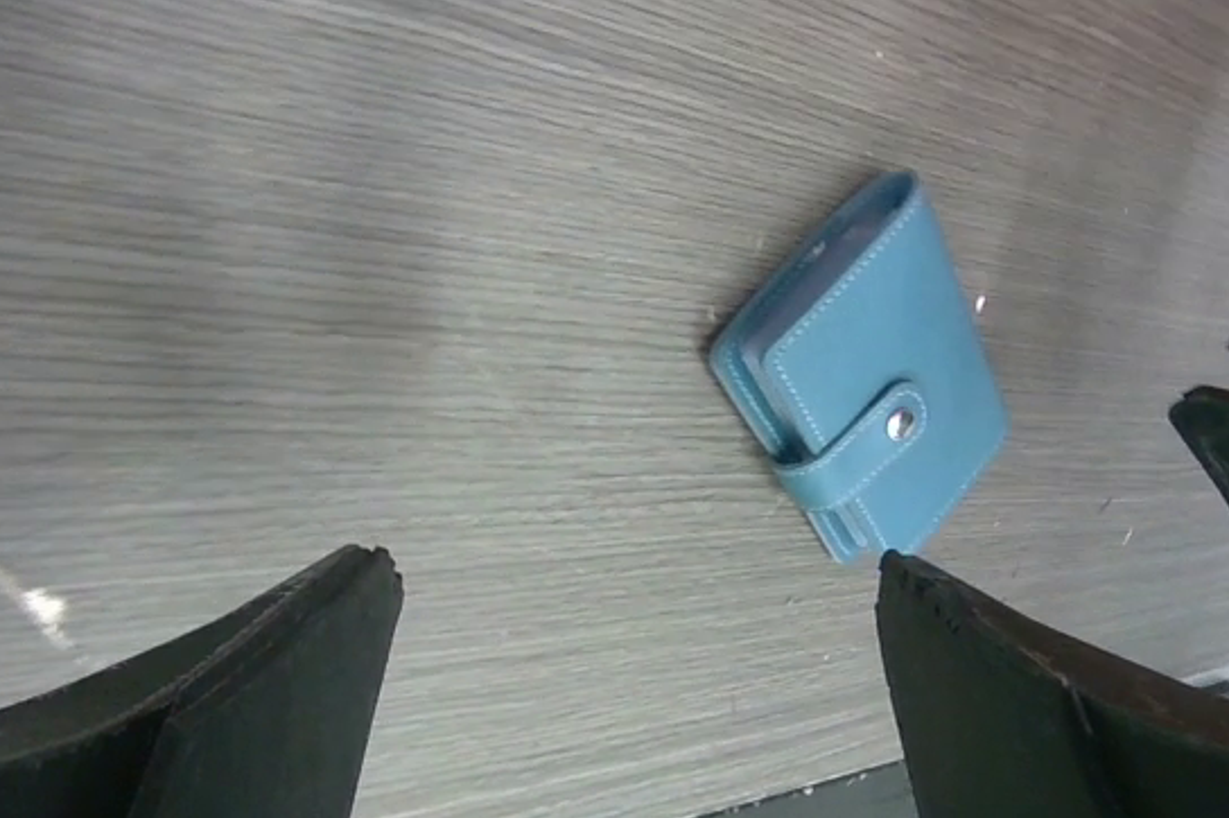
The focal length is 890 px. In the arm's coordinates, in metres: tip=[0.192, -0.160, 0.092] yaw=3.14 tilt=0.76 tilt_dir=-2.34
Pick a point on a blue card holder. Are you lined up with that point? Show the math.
Blue card holder: at (855, 364)
Where the gripper would land, going straight down: (452, 444)
Offset right in the image ≈ 0.109 m
Offset up in the image ≈ 0.010 m
Image right, in the arm's axes = (cos(yaw), sin(yaw)) = (cos(3.14), sin(3.14)) = (-1.000, 0.002)
Image up, in the arm's axes = (-sin(yaw), cos(yaw)) = (-0.002, -1.000)
Move = offset right · image right + offset up · image up = 0.109 · (-1.000, 0.002) + 0.010 · (-0.002, -1.000) = (-0.109, -0.010) m
New position = tip + move = (0.192, -0.160) + (-0.109, -0.010) = (0.083, -0.170) m
Distance to move = √((-0.109)² + (-0.010)²) = 0.109 m
Lined up (within 0.02 m)? 0.109 ≥ 0.02, so no
